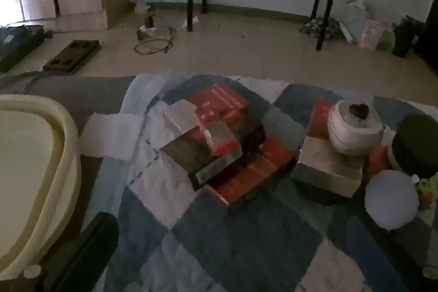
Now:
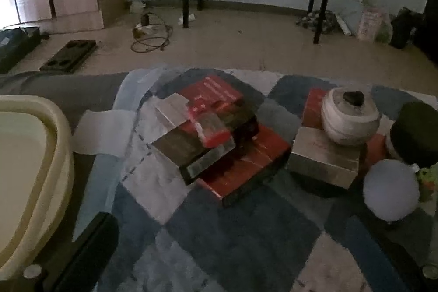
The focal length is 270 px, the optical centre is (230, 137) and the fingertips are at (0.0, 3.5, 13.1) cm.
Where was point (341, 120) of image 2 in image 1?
[346, 132]
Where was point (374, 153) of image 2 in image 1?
[376, 164]
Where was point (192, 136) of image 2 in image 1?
[199, 142]
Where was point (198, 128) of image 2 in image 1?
[207, 135]
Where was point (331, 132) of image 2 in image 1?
[337, 143]
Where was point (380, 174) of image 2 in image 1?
[382, 184]
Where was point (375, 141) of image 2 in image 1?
[377, 152]
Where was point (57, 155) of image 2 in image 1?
[64, 157]
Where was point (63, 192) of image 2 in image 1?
[70, 195]
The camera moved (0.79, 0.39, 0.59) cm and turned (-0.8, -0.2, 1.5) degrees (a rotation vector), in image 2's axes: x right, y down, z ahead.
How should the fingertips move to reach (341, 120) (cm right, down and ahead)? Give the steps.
In image 1: (346, 132)
Lens distortion: small
With the camera's turn undone = (346, 132) rotated by (0.8, 0.2, -1.5) degrees = (347, 125)
Shift in x = 347 − 341 = 6 px, too small to triangulate
Depth ≈ 19.4 cm
Right of the camera ≈ 8.5 cm
Down from the camera ≈ -1.3 cm
Offset = (right, down, depth) − fingertips = (8.5, -1.3, 19.4) − (0.0, 3.5, 13.1) = (8.5, -4.8, 6.3) cm
Between the fingers? no
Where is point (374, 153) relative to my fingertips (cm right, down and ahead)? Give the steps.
In image 1: (376, 164)
Lens distortion: too large to triangulate
Depth ≈ 27.5 cm
Right of the camera ≈ 16.4 cm
Down from the camera ≈ 1.8 cm
Offset = (right, down, depth) − fingertips = (16.4, 1.8, 27.5) − (0.0, 3.5, 13.1) = (16.4, -1.7, 14.4) cm
Between the fingers? no
